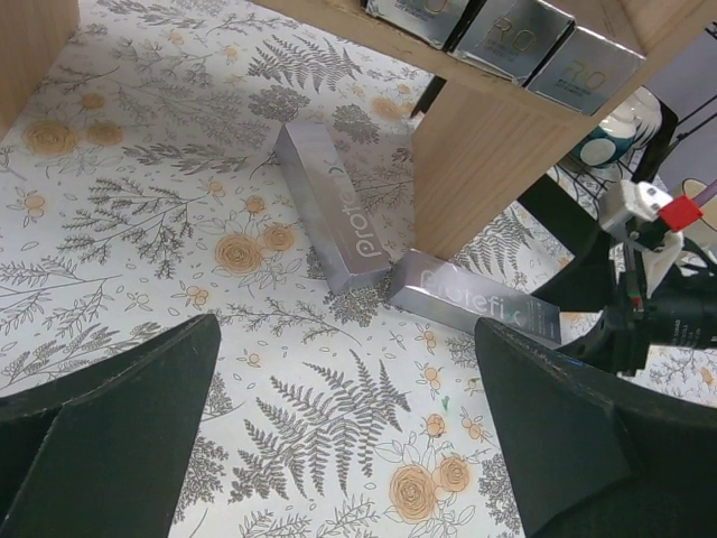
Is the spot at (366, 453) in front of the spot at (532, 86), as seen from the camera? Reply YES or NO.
NO
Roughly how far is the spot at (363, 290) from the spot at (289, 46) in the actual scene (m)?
~0.331 meters
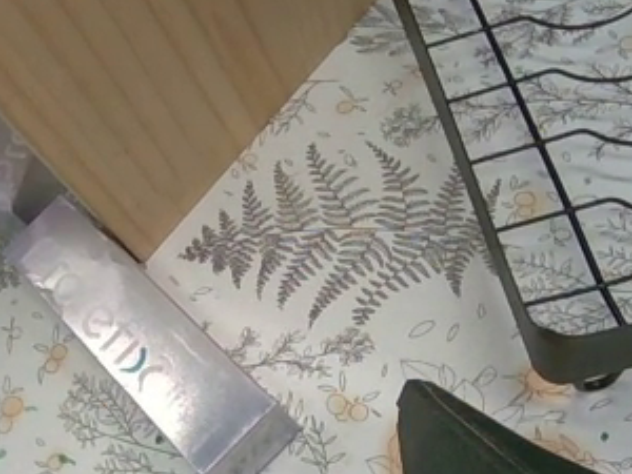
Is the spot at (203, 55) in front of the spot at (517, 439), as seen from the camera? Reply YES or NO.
NO
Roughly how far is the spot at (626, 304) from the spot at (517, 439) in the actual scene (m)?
~0.260 meters
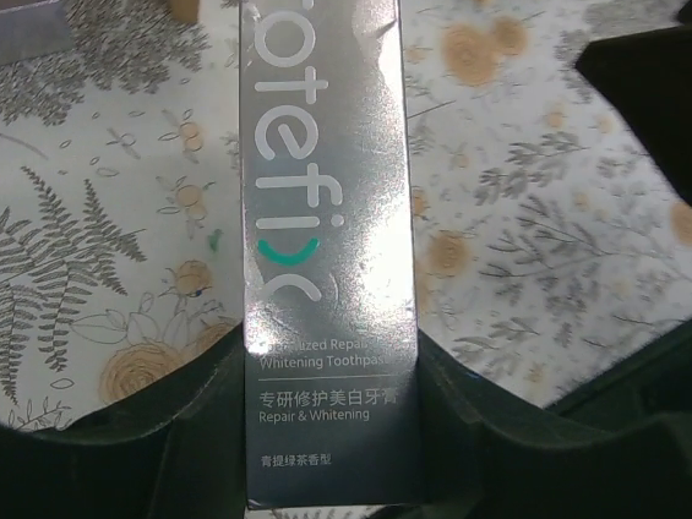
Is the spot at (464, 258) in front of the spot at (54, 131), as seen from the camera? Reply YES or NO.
NO
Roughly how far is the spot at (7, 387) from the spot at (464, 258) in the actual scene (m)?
~0.254 meters
